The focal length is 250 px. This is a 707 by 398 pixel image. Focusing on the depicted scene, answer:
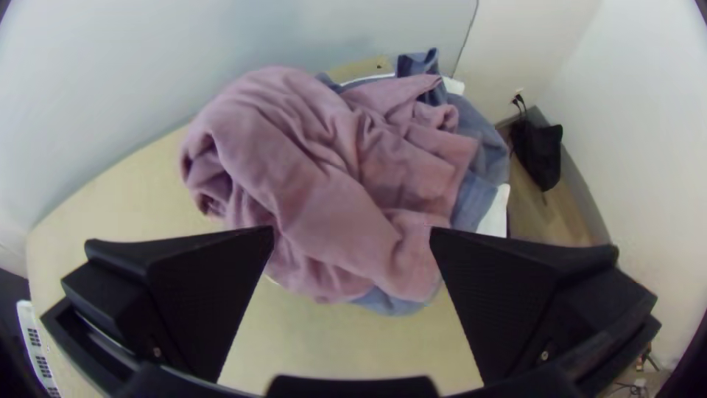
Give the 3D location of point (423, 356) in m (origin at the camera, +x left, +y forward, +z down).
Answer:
(-0.075, 0.210, 0.202)

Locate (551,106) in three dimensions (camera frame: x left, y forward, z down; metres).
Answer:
(-1.192, 1.146, -0.377)

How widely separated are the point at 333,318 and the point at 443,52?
1.955 feet

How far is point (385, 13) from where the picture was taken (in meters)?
0.390

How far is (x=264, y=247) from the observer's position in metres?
0.095

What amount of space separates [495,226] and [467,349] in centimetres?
15.3

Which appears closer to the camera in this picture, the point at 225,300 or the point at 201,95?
the point at 225,300

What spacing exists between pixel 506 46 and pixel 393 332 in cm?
79.6

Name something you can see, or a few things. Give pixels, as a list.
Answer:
- mauve t-shirt (317, 177)

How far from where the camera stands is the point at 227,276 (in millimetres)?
67

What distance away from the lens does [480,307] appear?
0.216 feet

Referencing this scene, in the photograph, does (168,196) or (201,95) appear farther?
(201,95)

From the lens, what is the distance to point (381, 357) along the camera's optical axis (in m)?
0.212

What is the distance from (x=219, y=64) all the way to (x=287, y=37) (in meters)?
0.117

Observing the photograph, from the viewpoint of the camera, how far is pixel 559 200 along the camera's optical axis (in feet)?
3.884

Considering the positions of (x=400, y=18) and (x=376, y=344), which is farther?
(x=400, y=18)

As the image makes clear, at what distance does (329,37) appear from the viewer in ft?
1.287

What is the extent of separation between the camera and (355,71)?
1.238 ft
